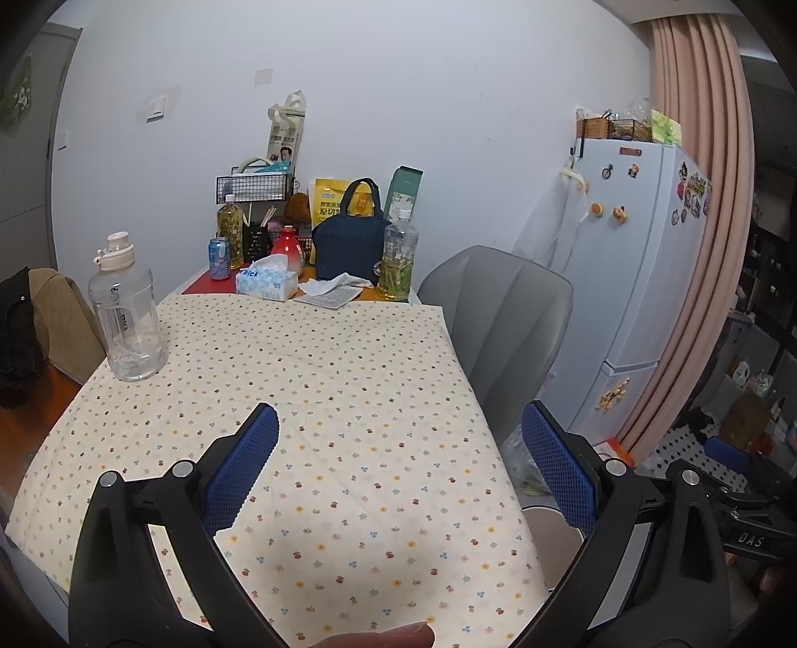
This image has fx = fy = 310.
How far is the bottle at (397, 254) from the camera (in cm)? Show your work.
True size ≈ 7.6 cm
Edge pixels: (383, 252), (413, 257)
Size in the image = sqrt((413 - 383)^2 + (257 - 252)^2) = 30 px
Distance from the camera = focal length * true size / size in the image = 310 * 7.6 / 30 = 78.5 cm
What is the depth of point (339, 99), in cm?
88.0
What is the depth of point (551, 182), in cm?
113.1
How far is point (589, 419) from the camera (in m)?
1.046
